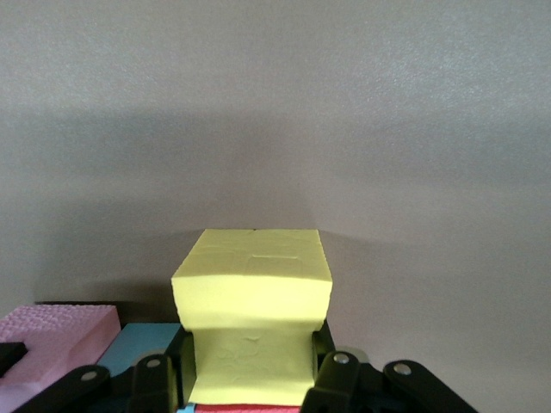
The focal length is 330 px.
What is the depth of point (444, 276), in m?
0.19
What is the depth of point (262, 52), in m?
0.16
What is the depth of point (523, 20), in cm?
15.2
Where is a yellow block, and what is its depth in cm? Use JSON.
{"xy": [251, 288], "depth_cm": 12.6}
